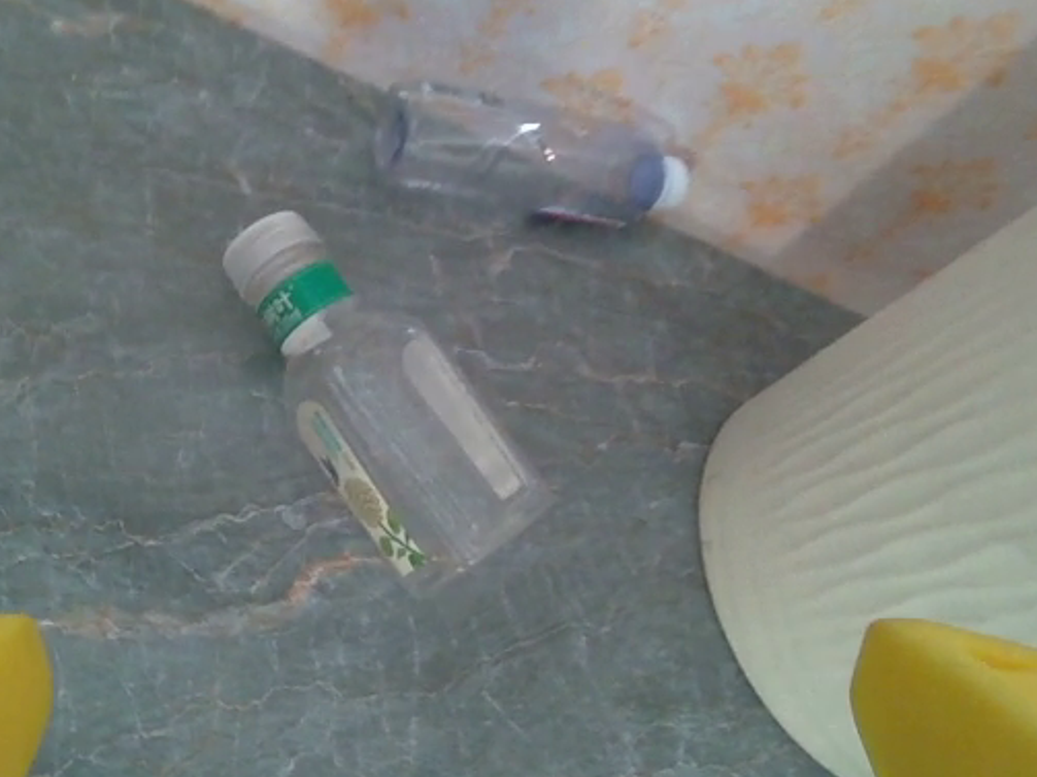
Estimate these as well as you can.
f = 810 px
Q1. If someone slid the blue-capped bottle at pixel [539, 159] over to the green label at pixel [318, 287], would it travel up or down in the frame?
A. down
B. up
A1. A.

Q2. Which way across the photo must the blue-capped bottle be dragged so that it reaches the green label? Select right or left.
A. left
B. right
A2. A.

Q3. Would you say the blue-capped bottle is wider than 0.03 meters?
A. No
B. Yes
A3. B.

